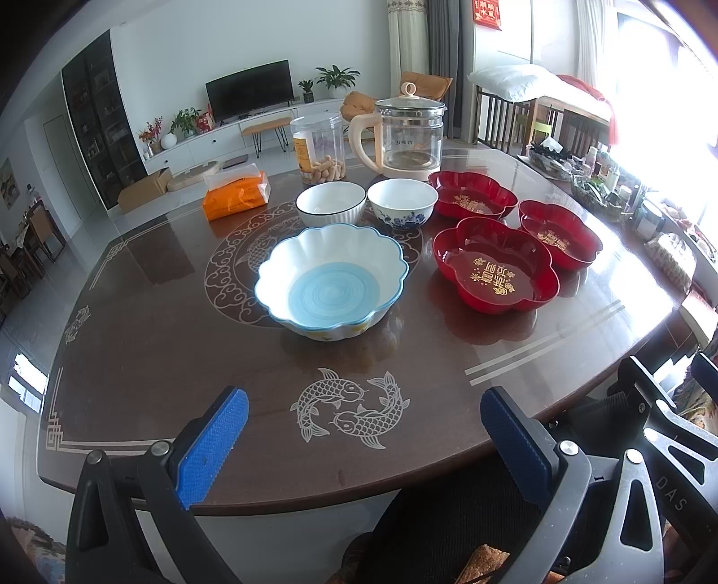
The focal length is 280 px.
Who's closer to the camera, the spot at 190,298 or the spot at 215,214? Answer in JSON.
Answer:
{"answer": "spot at 190,298"}
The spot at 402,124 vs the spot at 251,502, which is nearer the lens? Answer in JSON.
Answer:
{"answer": "spot at 251,502"}
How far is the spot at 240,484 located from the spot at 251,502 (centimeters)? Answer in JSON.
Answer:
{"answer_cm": 2.2}
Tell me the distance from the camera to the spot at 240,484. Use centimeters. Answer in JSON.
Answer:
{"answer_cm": 21.1}
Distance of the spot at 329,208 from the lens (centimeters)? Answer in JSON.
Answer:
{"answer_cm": 44.4}
